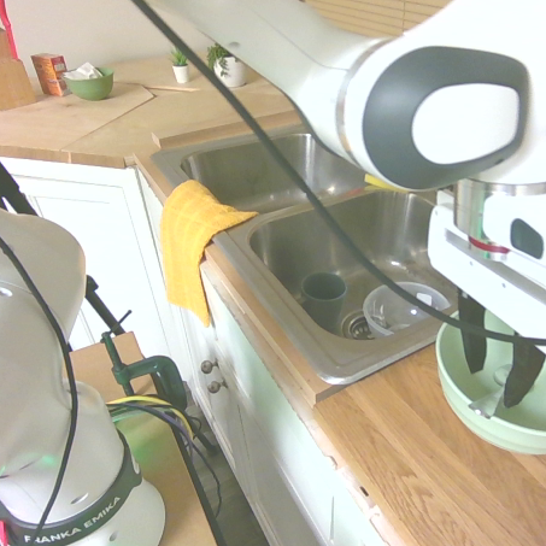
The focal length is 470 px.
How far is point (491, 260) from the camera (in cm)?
40.2
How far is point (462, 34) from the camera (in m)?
0.281
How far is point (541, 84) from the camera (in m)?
0.302
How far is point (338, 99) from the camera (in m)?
0.327
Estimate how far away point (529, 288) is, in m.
0.361
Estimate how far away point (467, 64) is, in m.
0.268
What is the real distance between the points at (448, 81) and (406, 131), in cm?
3.5
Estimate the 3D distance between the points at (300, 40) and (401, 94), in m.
0.120
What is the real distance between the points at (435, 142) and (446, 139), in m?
0.007
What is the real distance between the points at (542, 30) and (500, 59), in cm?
4.0
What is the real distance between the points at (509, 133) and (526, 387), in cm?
24.1
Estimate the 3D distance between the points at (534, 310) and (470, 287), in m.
0.084
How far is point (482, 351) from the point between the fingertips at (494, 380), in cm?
3.3
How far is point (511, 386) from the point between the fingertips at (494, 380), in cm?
4.6
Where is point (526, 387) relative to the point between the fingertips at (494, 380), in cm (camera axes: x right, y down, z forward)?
1.2, -0.4, -4.6
